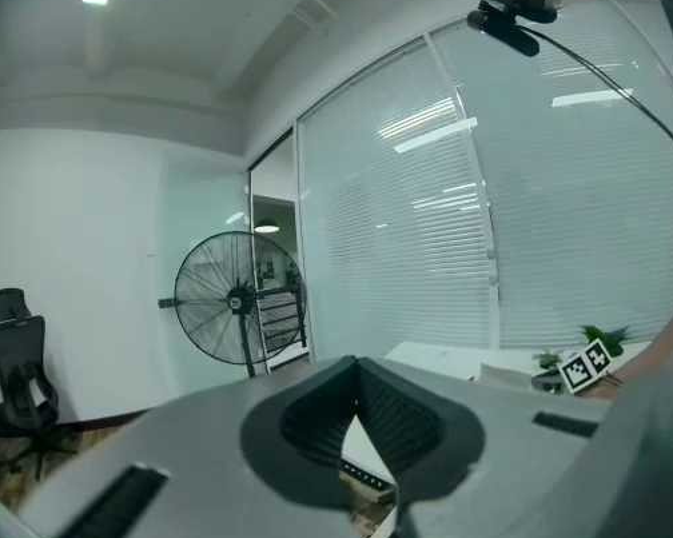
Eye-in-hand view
Q: If I'm looking through this camera, how far away is the surface at (258, 202) (meters)? Use a full sentence.
A: Along the camera's viewing axis, the surface at (258, 202) is 2.12 meters out.
Q: I want to know how far the surface at (188, 342) is from the camera. (in meters) Use a full sentence.
A: The camera is separated from the surface at (188, 342) by 1.54 meters.
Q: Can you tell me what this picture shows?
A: A wide-angle view from a gripper in a white-walled office, with a large round fan near a doorway, a glass partition with blinds, an office chair on the left, and plants and a hand near black-and-white square markers on the right.
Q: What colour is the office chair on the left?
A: Black
Q: Range to the black standing fan at (237, 303) (meters)? Use a full sentence.
A: The range from the camera to the black standing fan at (237, 303) is 1.04 meters.
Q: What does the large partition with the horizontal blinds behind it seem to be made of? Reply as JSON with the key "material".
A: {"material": "glass"}
